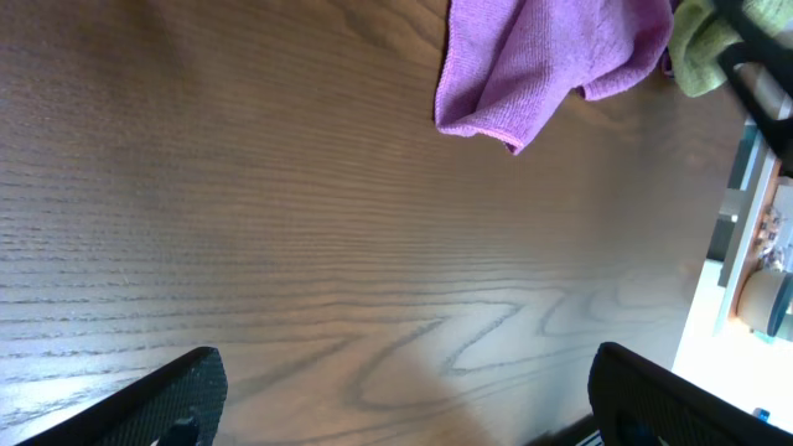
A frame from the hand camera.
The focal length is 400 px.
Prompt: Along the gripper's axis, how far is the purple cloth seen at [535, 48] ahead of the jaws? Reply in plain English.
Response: Around 23.0 cm forward.

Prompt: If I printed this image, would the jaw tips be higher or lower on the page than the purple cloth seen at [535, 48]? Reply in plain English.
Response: In the image, the jaw tips appear lower than the purple cloth seen at [535, 48].

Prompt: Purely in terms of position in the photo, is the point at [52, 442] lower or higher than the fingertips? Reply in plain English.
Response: The point at [52, 442] is lower in the photo.

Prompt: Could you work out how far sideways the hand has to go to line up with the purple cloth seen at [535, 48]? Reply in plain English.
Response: Looks like 9.4 cm to the right.

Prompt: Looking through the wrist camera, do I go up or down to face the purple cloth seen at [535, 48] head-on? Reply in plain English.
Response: Up from the camera's view.

